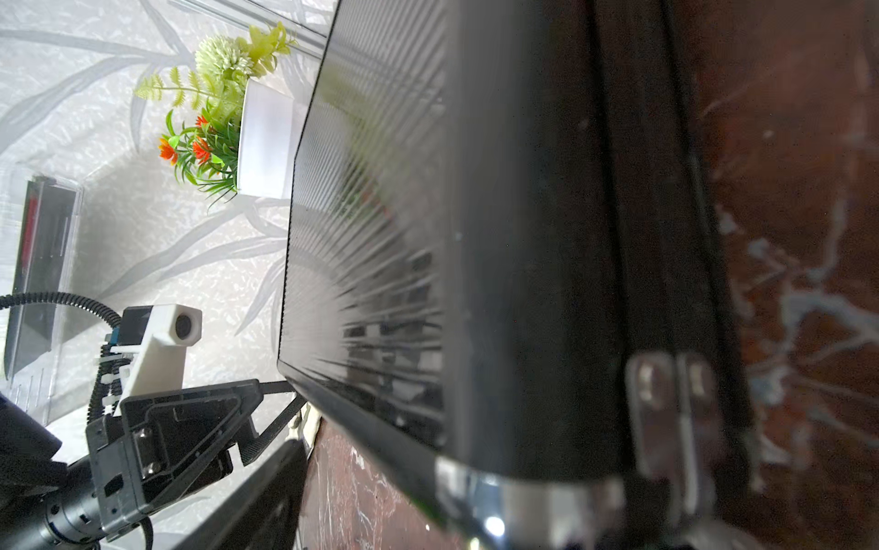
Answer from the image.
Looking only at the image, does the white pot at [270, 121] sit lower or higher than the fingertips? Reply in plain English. The white pot at [270, 121] is higher in the image.
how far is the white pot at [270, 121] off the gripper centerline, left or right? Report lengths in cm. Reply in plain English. Compared with the fingertips, the white pot sits off to the side by 18.2cm to the left.
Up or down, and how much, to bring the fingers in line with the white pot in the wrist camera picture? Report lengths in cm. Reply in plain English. The gripper's vertical error to the white pot, expressed in its own frame, is 7.9cm up.
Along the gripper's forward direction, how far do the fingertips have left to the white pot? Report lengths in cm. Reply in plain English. The forward distance from the fingertips along the tool axis to the white pot is 32.0cm.
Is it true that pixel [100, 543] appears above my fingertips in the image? No.
